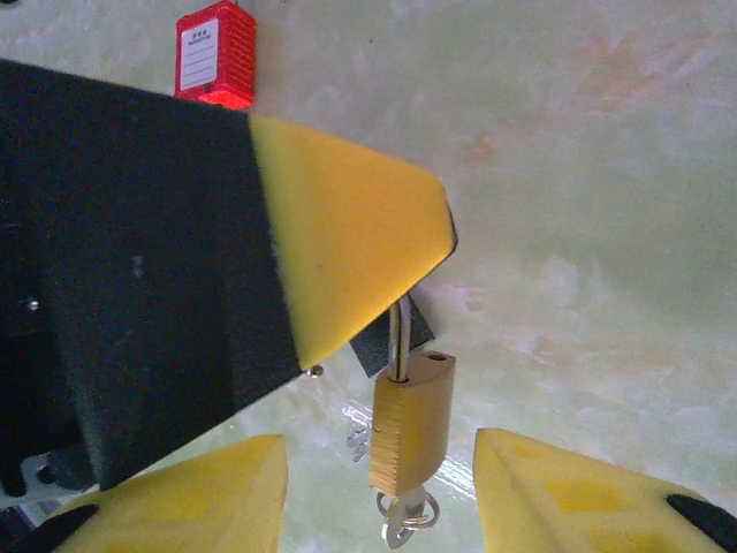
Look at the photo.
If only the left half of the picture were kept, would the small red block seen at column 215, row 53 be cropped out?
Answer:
no
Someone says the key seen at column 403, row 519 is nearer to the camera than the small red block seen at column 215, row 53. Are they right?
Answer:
yes
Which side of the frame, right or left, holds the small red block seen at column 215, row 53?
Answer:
left
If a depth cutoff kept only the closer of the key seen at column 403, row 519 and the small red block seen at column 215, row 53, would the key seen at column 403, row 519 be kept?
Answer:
yes
